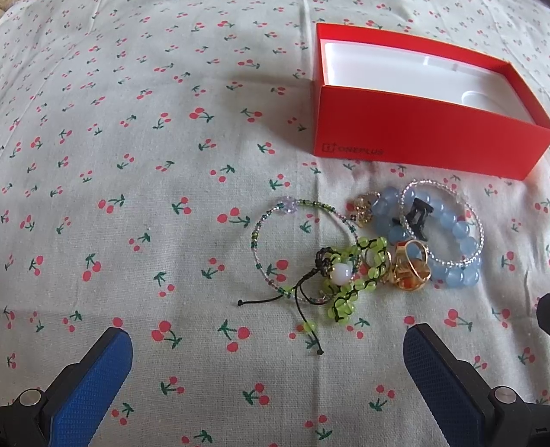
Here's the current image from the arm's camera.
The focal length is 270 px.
In camera coordinates, the spot at pixel (480, 70) has a depth of 20.8 centimeters.
Weighing the spot at pixel (130, 158) against the spot at pixel (122, 31) for camera distance, the nearer is the spot at pixel (130, 158).
From the camera's viewpoint, the closer of the spot at pixel (370, 147) and the spot at pixel (208, 378) is the spot at pixel (208, 378).
The spot at pixel (501, 85) lies at roughly 20.3 centimeters from the camera.
The range from the camera to the spot at pixel (432, 72) is 20.9 centimeters.
